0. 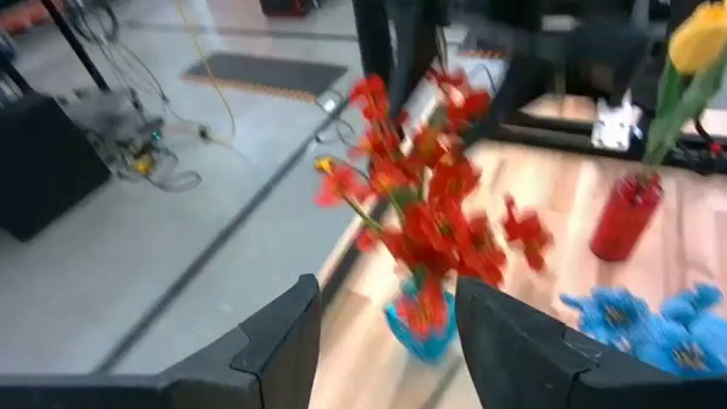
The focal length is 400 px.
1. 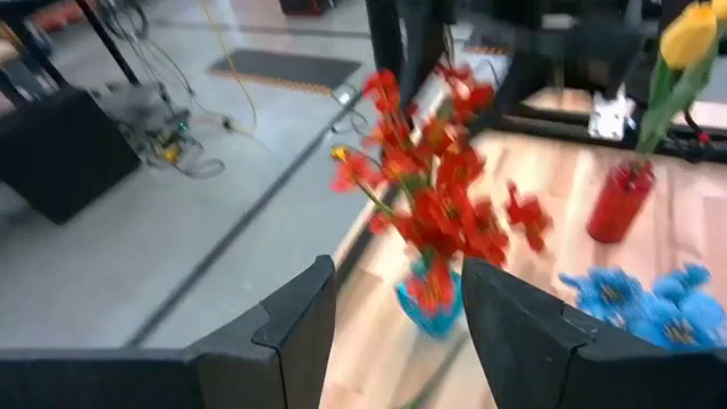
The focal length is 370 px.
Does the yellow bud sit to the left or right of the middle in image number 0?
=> right
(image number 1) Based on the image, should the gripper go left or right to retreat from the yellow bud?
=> left
